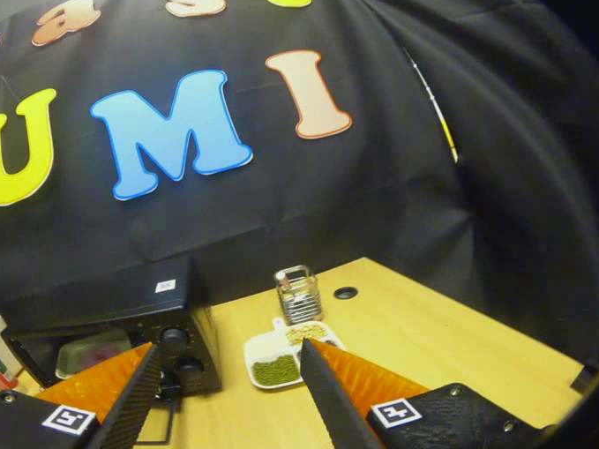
Check which of the spot at [318, 388] and the oven located at [134, 333] is farther from the camera. Tell me briefly. Answer: The more distant is the oven located at [134, 333].
Looking at this photo, is the tray located at [90, 355] farther from the camera than the spot at [417, 95]? Return a boolean. Answer: False
Out of the spot at [285, 401] and the spot at [284, 30], which one is the farther away? Tell me briefly. Answer: That would be the spot at [284, 30].
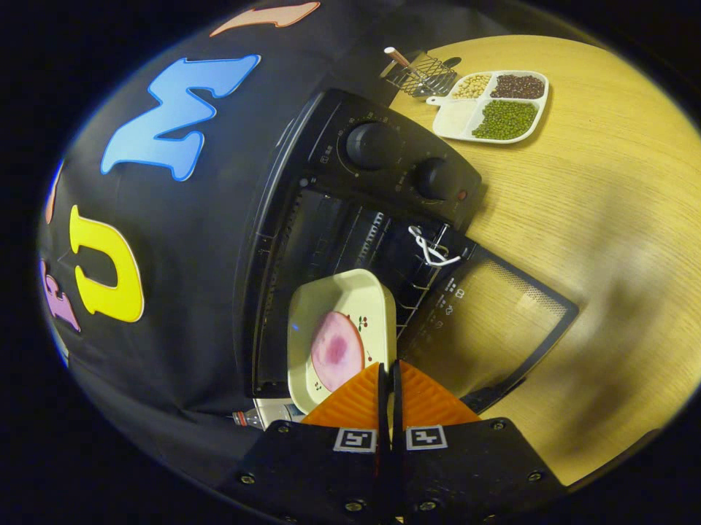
Check which of the spot at [443, 313] and the spot at [358, 273] is farther from the camera. Tell me briefly. Answer: The more distant is the spot at [443, 313].
Looking at this photo, is the spot at [456, 307] farther from the camera than the spot at [540, 338]? Return a boolean. Answer: True
